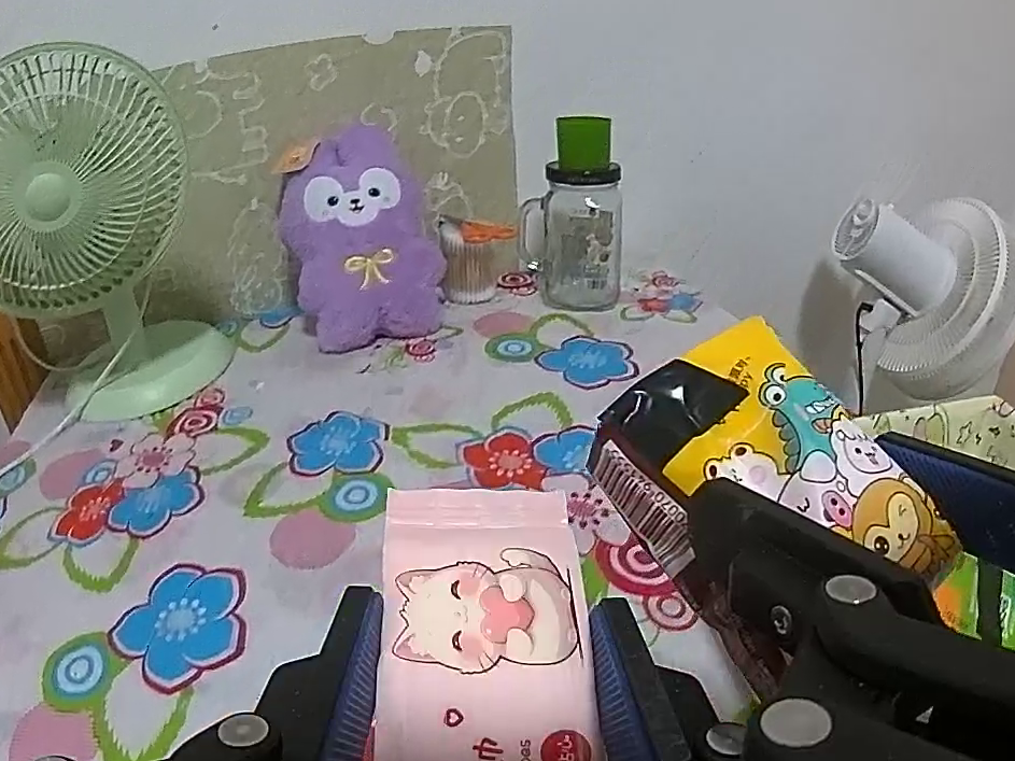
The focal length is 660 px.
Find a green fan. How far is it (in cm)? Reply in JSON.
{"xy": [57, 159], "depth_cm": 36.2}
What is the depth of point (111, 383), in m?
0.530
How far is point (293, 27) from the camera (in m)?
0.545
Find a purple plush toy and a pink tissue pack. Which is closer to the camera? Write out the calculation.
Purple plush toy: pixel (356, 237), depth ~ 56.5 cm
Pink tissue pack: pixel (488, 757), depth ~ 10.1 cm
Depths: 10.1 < 56.5
Answer: pink tissue pack
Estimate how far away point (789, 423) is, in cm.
12.1
